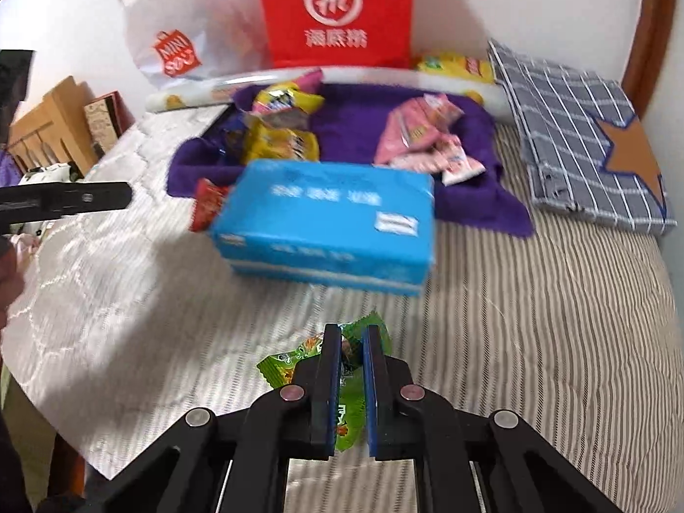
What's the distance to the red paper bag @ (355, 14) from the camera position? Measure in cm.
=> 33.2
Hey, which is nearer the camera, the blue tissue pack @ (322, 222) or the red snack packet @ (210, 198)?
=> blue tissue pack
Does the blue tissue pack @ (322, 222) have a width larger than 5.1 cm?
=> Yep.
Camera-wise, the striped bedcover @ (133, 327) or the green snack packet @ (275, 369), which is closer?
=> green snack packet
